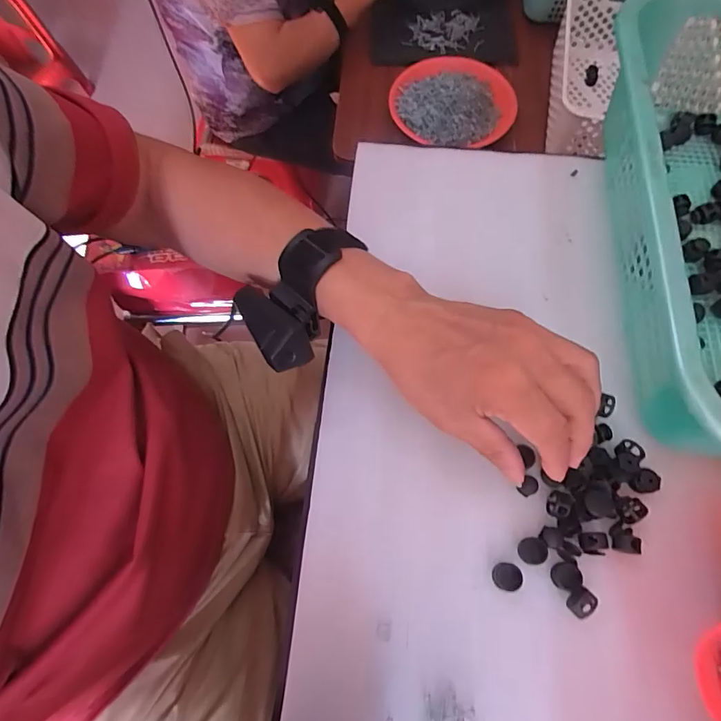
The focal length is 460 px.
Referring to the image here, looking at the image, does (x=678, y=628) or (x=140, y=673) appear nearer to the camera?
(x=678, y=628)

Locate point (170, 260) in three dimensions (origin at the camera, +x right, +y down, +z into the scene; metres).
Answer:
(-0.316, -0.167, 0.759)

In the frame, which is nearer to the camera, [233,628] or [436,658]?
[436,658]

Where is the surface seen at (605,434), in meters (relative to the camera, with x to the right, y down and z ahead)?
(0.173, 0.052, 0.322)

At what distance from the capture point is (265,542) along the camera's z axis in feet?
1.53

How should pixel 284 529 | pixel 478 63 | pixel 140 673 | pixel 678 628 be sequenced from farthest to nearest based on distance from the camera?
pixel 478 63 → pixel 284 529 → pixel 140 673 → pixel 678 628

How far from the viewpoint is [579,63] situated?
770 millimetres

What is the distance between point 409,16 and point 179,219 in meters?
0.69

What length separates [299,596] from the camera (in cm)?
29.9

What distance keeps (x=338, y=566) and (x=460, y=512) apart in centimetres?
9.0

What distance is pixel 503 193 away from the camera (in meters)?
0.42

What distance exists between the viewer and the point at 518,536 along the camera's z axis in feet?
0.99

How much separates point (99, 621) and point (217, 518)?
4.98 inches

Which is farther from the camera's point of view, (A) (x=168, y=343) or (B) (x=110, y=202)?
(A) (x=168, y=343)

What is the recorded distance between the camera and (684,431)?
29.8 centimetres

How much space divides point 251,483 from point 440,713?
263 mm

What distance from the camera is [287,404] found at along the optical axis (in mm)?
494

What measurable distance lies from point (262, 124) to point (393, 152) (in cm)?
62.2

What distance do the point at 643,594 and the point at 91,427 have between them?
37.0 centimetres

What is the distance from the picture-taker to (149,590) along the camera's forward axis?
1.030ft

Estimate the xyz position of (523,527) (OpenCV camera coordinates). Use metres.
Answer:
(0.108, 0.111, 0.302)

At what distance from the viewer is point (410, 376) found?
0.27 metres

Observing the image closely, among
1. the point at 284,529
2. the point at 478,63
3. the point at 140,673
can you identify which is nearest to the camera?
the point at 140,673
